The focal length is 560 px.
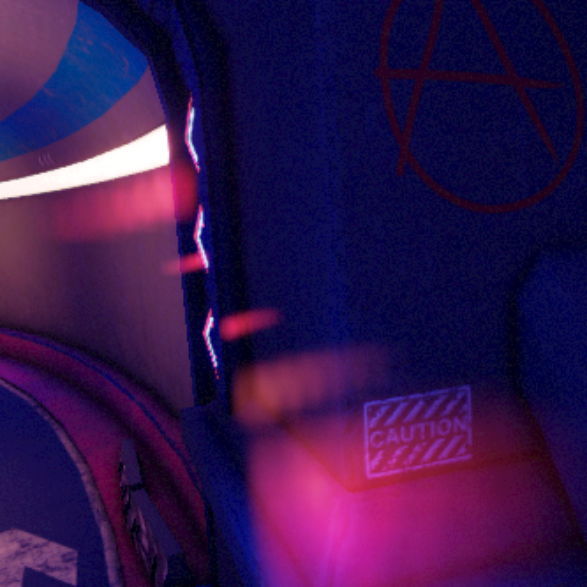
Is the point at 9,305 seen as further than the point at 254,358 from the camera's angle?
Yes

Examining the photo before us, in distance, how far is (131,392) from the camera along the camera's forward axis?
1647 cm

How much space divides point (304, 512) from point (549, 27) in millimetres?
4043

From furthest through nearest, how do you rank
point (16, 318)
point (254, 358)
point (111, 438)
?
point (16, 318), point (111, 438), point (254, 358)

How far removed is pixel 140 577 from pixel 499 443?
817 centimetres

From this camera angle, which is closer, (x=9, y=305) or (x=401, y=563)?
(x=401, y=563)

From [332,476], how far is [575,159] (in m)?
3.06

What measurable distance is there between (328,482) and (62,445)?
14124 mm

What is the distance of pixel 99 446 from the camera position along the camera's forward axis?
620 inches

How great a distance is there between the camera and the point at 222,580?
24.8 feet

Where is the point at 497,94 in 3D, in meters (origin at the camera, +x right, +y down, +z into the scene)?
(1.42, -1.42, 4.27)

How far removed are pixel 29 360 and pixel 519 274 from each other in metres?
24.6

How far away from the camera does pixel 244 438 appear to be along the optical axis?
605cm

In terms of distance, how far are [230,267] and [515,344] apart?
10.1 ft

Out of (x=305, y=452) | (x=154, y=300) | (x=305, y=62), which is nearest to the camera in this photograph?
(x=305, y=62)

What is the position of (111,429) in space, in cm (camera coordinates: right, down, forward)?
(-572, 424, 1697)

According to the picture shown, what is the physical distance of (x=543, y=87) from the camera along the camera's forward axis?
14.4ft

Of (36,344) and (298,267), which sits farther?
(36,344)

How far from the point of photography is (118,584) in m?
10.2

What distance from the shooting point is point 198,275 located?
839 cm

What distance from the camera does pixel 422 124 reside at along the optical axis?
13.4ft

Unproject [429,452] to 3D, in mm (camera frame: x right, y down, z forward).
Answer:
(996, 1210, 4510)

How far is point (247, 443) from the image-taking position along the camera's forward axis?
5.92m
